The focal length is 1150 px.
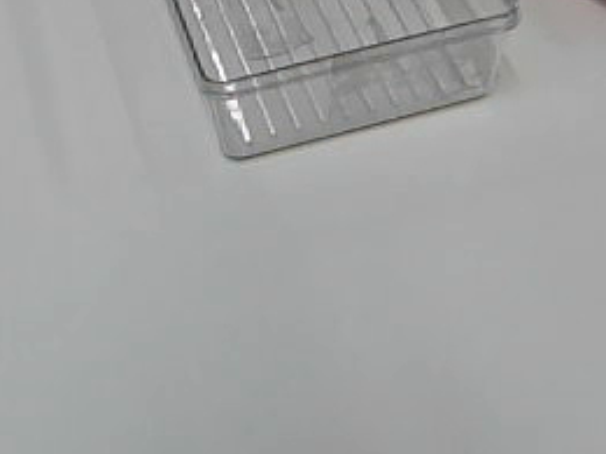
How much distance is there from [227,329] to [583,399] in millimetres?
130

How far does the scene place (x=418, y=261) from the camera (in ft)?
1.442

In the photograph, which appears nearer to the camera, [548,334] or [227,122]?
[548,334]

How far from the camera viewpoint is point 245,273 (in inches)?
17.28

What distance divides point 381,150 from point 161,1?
137 mm

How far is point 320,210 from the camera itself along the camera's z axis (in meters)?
0.457

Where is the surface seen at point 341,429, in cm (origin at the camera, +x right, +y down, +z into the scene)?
(1.3, 6.9, 39.7)

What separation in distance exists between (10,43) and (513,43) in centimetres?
22.7

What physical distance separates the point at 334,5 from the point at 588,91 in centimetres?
12.4

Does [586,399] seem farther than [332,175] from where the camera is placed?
No

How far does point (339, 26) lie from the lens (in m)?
0.522

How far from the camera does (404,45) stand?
0.448 meters

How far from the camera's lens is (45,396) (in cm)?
40.8

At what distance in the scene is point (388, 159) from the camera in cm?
47.3

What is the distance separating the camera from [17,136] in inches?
19.12

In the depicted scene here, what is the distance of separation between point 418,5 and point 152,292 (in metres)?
0.193

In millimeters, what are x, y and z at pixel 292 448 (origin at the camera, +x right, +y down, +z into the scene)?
(-3, 75, 393)

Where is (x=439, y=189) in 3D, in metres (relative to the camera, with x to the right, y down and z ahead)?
(0.055, -0.015, 0.462)

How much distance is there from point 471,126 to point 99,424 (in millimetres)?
197

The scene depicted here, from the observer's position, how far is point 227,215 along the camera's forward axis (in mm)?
457
